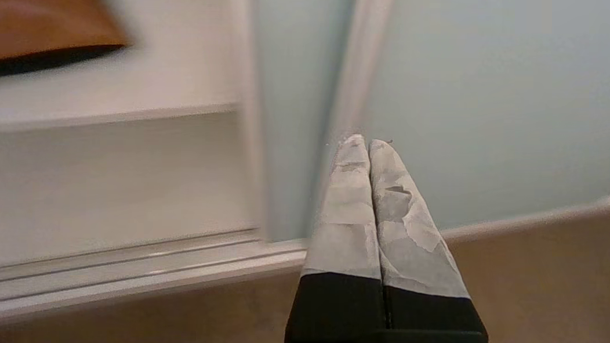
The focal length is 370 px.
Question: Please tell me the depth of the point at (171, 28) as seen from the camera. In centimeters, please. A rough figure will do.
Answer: 58 cm

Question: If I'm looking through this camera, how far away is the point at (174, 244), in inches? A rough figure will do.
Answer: 35 in

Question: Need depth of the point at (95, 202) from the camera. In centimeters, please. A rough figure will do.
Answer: 92 cm

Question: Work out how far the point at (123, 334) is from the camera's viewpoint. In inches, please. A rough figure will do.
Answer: 33 in

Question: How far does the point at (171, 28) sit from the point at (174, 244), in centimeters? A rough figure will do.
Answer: 50 cm

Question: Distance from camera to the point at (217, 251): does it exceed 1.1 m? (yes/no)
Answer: no

